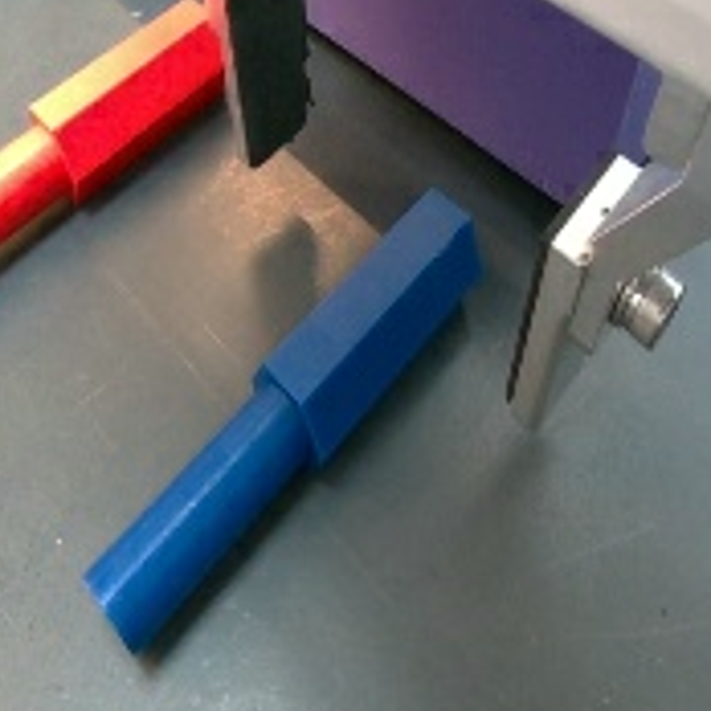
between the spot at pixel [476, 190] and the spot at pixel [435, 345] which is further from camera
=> the spot at pixel [476, 190]
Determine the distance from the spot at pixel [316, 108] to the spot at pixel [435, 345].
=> 3.1 in
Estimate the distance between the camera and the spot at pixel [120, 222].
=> 7.0 in
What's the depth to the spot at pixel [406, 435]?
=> 5.7 in
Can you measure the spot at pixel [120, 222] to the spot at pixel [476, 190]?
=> 3.9 in
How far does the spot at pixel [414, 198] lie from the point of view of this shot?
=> 7.1 in
